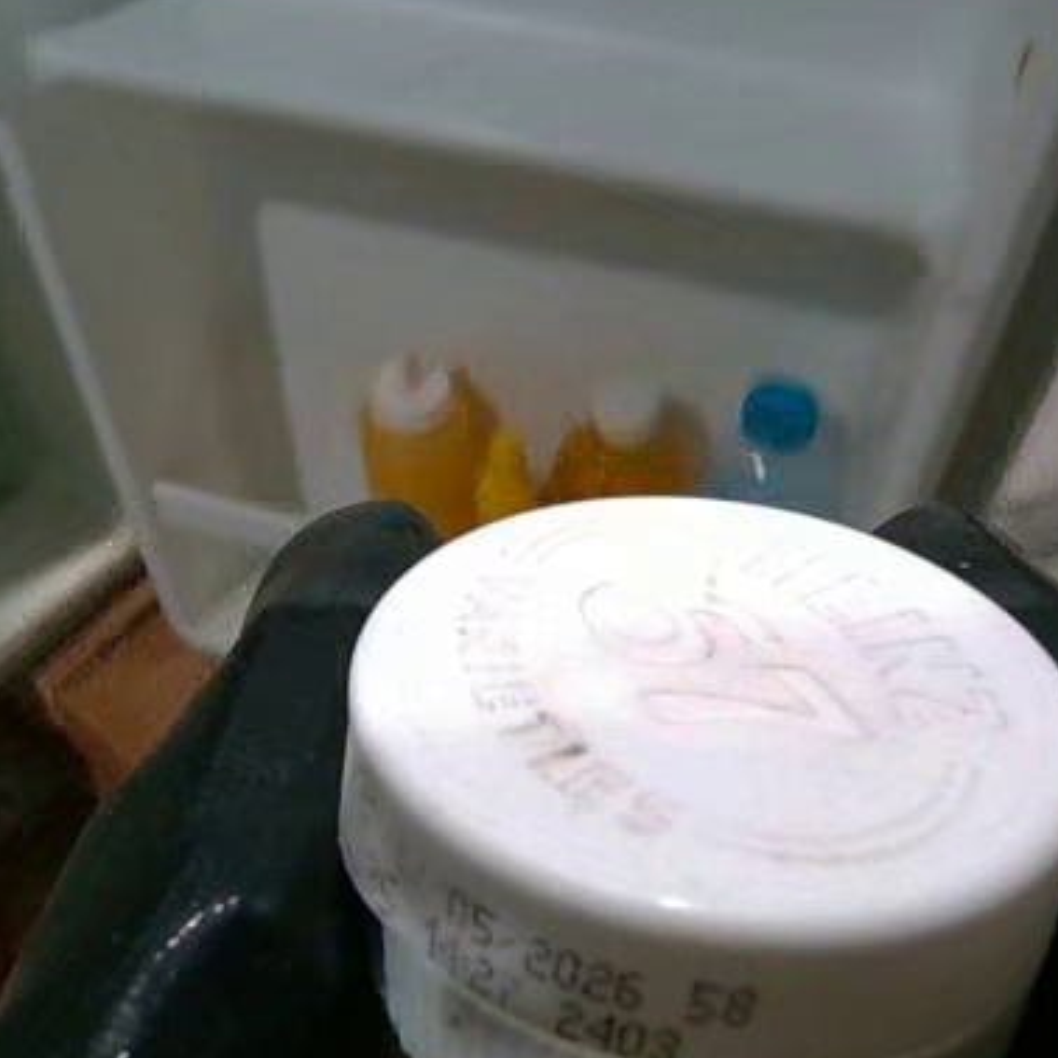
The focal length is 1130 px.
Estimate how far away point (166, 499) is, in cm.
60.3
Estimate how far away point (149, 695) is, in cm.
71.5
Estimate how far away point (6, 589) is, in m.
0.687
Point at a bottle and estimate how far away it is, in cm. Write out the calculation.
Pixel: (426, 424)
Edge pixels: (361, 430), (481, 458)
Apparent size = √((481 - 361)² + (458 - 430)²) = 123 px
Real size ≈ 5.4 cm
Distance = focal length × real size / apparent size = 1130 × 5.4 / 123 = 49.6 cm
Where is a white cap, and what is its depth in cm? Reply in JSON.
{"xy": [717, 793], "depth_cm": 5.6}
